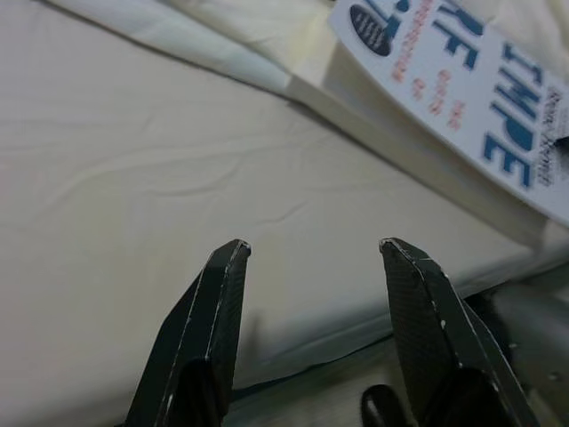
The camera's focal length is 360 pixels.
[request] Work out how far the spot at 342,120 is from the camera's viewpoint. Answer in a sentence.
[reply] The camera is 22.4 centimetres from the spot at 342,120.
[request] Taking 39 centimetres as the threshold, is the spot at 146,192 beyond it from the camera? Return a boolean.
[reply] False
[request] I'm trying to tell which is farther from the camera, the spot at 189,145 or the spot at 551,87. Answer in a sentence.
[reply] The spot at 551,87 is the farther one.
